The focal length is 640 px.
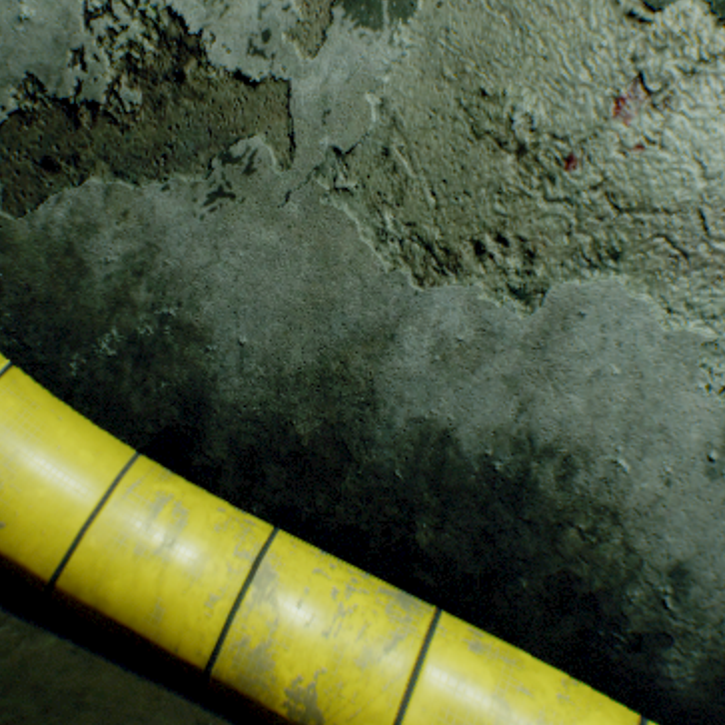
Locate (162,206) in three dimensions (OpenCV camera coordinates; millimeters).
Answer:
(-640, -500, 1941)

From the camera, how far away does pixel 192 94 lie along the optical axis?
6.17 ft

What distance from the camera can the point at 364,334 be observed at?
1931mm

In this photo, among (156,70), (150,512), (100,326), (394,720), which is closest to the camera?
(394,720)

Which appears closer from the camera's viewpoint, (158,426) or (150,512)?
(150,512)

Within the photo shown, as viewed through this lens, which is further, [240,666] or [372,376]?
[372,376]

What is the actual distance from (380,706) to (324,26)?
1809mm

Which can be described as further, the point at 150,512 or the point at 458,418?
the point at 458,418

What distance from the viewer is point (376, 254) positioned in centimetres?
190

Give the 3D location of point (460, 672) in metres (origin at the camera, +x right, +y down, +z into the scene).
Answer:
(0.21, 0.70, 1.56)

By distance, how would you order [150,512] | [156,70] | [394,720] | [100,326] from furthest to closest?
[100,326] > [156,70] > [150,512] > [394,720]

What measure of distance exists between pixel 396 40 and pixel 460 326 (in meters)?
0.87

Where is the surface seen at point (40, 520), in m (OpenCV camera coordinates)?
(-0.80, 0.38, 1.55)

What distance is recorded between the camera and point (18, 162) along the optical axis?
1890 mm

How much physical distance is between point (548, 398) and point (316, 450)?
694 mm

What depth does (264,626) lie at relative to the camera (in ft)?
5.20

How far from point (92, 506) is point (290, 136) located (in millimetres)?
1185

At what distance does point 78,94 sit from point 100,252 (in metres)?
0.50

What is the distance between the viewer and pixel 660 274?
1.70 metres

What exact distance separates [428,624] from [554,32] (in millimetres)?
1588

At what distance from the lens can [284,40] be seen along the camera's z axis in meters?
1.84

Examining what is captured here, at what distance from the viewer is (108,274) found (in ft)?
6.50

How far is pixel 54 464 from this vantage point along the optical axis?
1.58m
